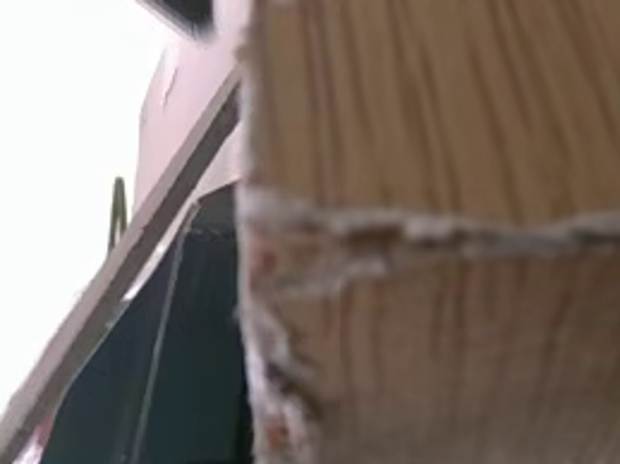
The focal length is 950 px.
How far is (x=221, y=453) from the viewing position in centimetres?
6.3

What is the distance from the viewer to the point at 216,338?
0.069 m

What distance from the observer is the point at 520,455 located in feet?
0.215

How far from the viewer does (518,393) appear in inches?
2.39

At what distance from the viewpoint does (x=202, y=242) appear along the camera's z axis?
0.077 meters

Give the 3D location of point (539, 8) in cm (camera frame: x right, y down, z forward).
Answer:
(1.5, -1.4, 5.8)

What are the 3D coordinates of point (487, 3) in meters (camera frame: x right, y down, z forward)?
(0.011, -0.014, 0.058)

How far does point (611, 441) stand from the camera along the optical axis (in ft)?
0.211

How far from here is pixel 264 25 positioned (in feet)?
0.189

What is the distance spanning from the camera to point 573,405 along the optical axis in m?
0.061

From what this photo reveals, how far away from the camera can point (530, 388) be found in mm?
61
